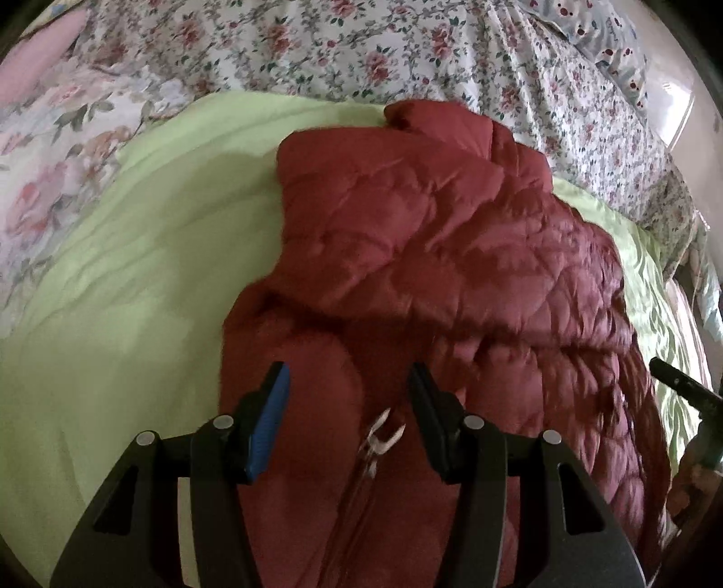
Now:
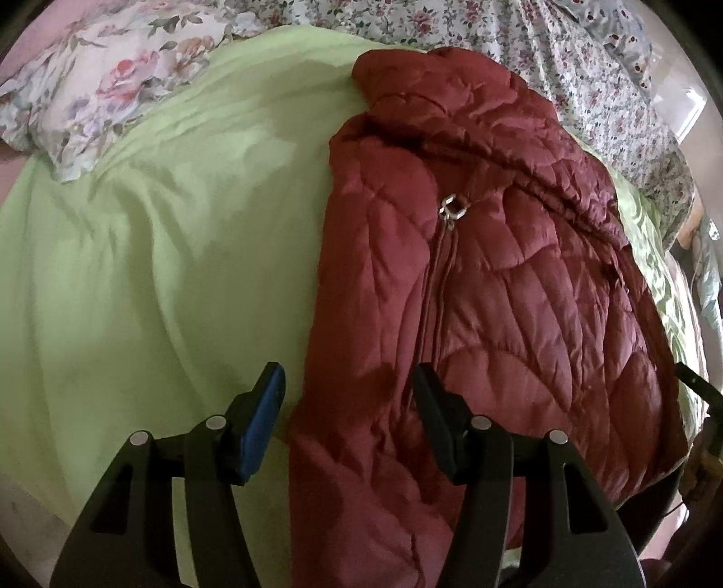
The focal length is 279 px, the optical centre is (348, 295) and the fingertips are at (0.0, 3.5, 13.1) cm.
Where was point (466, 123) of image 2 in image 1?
[418, 268]
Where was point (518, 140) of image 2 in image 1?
[501, 276]
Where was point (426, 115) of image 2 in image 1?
[350, 278]
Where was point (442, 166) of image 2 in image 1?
[376, 352]
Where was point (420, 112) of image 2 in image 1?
[341, 274]
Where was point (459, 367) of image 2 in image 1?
out of view
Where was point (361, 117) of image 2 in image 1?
[259, 286]
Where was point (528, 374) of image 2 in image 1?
out of view
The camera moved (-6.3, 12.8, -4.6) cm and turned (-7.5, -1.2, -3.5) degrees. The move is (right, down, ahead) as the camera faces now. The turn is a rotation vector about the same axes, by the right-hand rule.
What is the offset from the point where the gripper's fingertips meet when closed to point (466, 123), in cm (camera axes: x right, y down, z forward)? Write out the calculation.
Match in image 1: (418, 268)
Lens distortion: too large to triangulate
Depth ≈ 20.4 cm
Right of the camera ≈ 10.8 cm
Down from the camera ≈ -15.9 cm
From the fingertips = (right, down, depth) - fingertips = (10.8, -15.9, 20.4) - (0.0, 3.5, 13.1) = (10.8, -19.4, 7.3) cm
Between the fingers? no
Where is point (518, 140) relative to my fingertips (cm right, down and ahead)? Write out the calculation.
Match in image 1: (501, 276)
Lens distortion: too large to triangulate
Depth ≈ 20.8 cm
Right of the camera ≈ 17.0 cm
Down from the camera ≈ -15.5 cm
From the fingertips = (right, down, depth) - fingertips = (17.0, -15.5, 20.8) - (0.0, 3.5, 13.1) = (17.0, -19.0, 7.7) cm
Between the fingers? no
